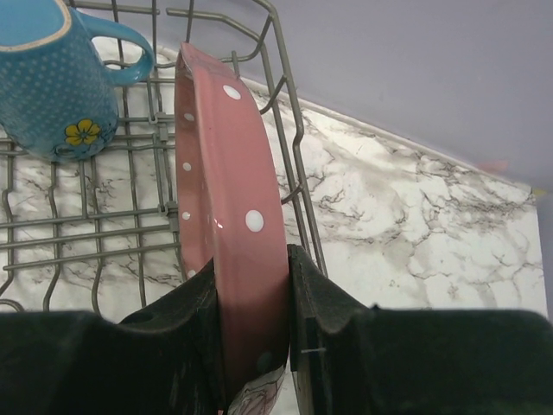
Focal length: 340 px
- What's the z-distance of the spot at <270, 69> from the camera?
- 0.315 metres
- From the spot at <145, 271>, how far is the spot at <334, 55>?
- 0.258 metres
- the depth at the spot at <119, 219>?
- 0.274 metres
- From the camera, how far is the spot at <360, 256>?
- 0.342 metres
- For the spot at <334, 55> and the spot at <111, 99>, whose distance to the camera is larger?
- the spot at <334, 55>
- How far apart, point to point, are the spot at <360, 256> and the spot at <270, 69>?
- 0.201 metres
- For this image, determine the depth of the spot at <65, 18>.
- 0.188 metres
- Find the distance between the spot at <145, 271> and the camera.
- 0.270 metres
